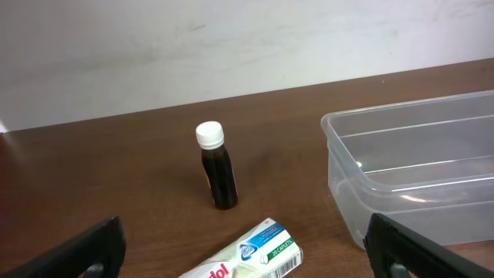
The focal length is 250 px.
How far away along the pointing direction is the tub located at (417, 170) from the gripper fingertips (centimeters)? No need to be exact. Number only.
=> 22
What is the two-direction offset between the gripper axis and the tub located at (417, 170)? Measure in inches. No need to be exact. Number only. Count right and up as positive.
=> [+9, -5]
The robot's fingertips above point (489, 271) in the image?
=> yes
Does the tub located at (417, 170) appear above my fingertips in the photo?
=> yes
